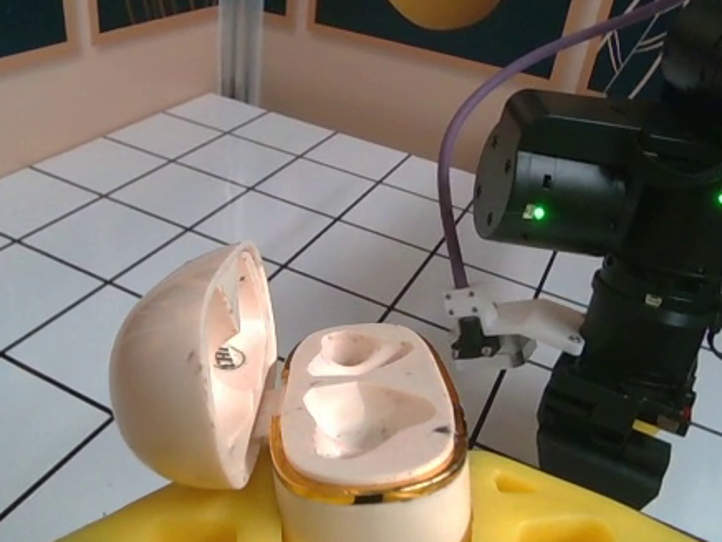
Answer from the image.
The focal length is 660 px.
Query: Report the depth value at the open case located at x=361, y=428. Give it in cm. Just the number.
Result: 8.1
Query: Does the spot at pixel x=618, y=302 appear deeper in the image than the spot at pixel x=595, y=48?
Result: No
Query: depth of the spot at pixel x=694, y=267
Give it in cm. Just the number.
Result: 30.1
